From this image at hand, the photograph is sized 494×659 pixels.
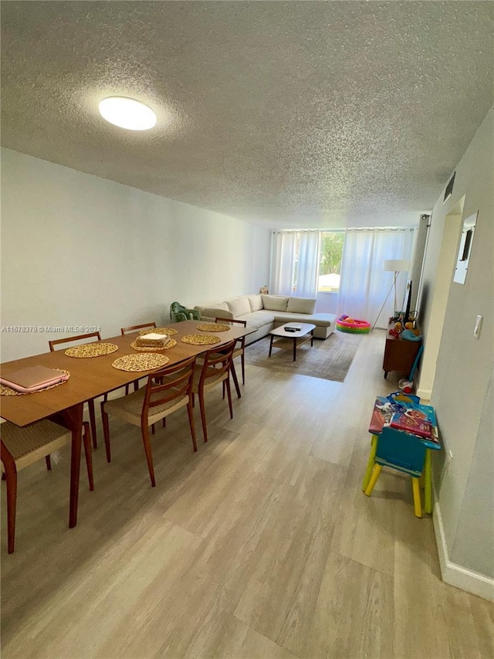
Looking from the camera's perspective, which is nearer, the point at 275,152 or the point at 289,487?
the point at 289,487

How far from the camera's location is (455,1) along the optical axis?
0.94m

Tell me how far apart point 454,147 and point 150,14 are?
2.20 meters

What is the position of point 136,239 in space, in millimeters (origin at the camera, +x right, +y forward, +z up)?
(-1526, 3822, 1234)

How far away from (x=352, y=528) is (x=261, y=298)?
17.9 feet

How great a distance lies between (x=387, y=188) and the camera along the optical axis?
330 cm

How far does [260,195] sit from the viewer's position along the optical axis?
3.82m

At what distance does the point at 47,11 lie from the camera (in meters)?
1.09

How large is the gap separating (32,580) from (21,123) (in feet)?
9.29

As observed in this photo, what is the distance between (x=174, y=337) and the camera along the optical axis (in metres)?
2.71

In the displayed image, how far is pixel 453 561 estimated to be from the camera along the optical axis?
1312mm

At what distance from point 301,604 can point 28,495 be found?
5.50 feet

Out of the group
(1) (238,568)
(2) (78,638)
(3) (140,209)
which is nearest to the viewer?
(2) (78,638)

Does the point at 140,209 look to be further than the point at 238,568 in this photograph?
Yes

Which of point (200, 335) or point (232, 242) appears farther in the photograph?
point (232, 242)

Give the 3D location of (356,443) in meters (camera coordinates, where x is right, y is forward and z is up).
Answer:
(0.93, 2.35, -0.97)

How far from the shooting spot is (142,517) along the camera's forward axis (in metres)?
1.62

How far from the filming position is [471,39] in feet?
3.59

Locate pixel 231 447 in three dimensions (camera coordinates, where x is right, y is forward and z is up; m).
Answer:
(-0.13, 2.27, -0.97)

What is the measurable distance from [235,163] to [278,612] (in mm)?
3157

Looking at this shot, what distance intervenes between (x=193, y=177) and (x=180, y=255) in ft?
5.41

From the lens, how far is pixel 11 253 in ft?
8.59

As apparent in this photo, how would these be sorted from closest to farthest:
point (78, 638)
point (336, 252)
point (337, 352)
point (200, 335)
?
point (78, 638)
point (200, 335)
point (337, 352)
point (336, 252)
